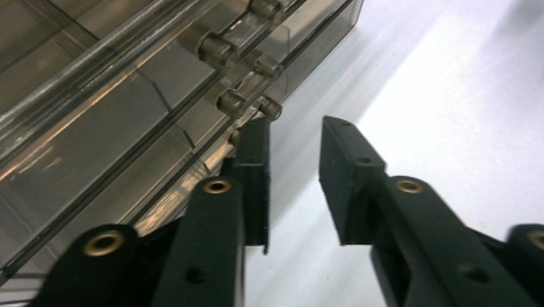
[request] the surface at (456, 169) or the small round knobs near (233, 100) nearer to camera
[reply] the small round knobs near (233, 100)
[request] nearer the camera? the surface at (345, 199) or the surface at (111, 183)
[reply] the surface at (345, 199)
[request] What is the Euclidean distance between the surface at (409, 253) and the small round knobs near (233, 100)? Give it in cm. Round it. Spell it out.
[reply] ten centimetres
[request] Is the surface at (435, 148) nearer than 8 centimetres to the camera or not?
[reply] no
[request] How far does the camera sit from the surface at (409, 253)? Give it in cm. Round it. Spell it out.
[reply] six centimetres
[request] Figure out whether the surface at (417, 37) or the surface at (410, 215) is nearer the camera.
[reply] the surface at (410, 215)
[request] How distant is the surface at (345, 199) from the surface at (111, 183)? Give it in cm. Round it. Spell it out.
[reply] eight centimetres
